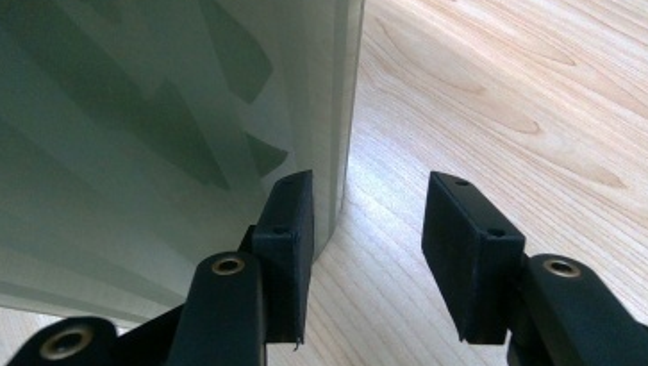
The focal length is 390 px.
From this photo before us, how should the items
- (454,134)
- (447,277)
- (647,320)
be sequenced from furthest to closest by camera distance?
(454,134) > (647,320) > (447,277)

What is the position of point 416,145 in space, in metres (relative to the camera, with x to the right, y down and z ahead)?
(0.054, -0.022, 0.224)

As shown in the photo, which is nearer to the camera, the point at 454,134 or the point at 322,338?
the point at 322,338

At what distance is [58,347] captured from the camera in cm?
5.5

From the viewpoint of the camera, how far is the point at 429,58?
0.261m

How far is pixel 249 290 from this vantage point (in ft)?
0.207

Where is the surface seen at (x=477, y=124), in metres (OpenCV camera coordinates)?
(0.091, -0.035, 0.228)

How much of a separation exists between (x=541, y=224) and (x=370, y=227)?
0.283 ft

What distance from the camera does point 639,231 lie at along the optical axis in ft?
0.611

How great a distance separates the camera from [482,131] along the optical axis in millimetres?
225

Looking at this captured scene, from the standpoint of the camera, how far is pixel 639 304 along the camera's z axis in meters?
0.169

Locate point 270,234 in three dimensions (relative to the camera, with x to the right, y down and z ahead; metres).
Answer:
(-0.010, 0.010, 0.073)

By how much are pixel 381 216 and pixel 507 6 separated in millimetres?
199

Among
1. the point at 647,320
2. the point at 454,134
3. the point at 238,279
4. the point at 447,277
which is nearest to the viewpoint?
the point at 238,279

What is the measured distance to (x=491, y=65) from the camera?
0.827 feet

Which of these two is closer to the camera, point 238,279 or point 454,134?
point 238,279

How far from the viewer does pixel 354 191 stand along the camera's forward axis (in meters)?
0.211

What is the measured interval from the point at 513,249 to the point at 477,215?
1.0 cm

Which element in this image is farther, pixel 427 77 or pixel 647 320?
pixel 427 77

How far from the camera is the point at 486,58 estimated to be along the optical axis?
0.841 feet

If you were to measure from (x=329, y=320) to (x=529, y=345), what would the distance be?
0.119 m

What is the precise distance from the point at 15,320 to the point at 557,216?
27.3 cm

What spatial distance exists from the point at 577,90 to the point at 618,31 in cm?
6.9
